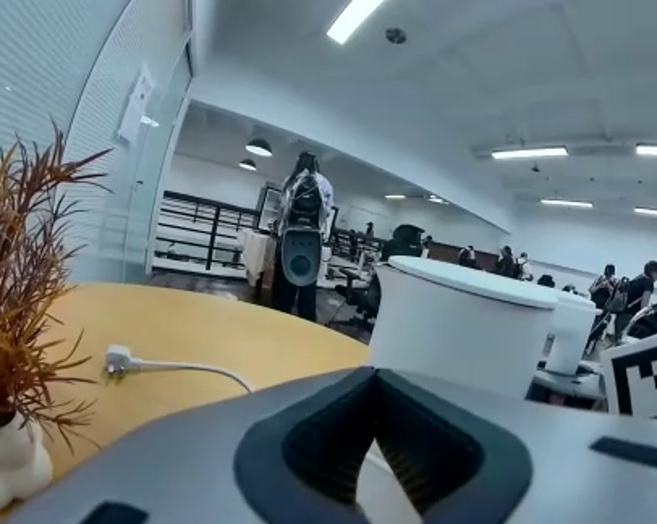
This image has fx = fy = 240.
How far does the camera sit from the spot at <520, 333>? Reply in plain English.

Looking through the camera, the spot at <520, 333> is about 118 mm away.

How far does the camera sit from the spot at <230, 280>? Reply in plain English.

Looking through the camera, the spot at <230, 280> is about 3304 mm away.

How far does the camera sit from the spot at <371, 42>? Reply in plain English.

Looking through the camera, the spot at <371, 42> is about 2628 mm away.

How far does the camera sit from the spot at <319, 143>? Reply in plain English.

Looking through the camera, the spot at <319, 143> is about 3422 mm away.

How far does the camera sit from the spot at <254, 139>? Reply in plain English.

Looking through the camera, the spot at <254, 139> is about 4529 mm away.

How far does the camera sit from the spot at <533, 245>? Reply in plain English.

Looking through the camera, the spot at <533, 245> is about 4379 mm away.

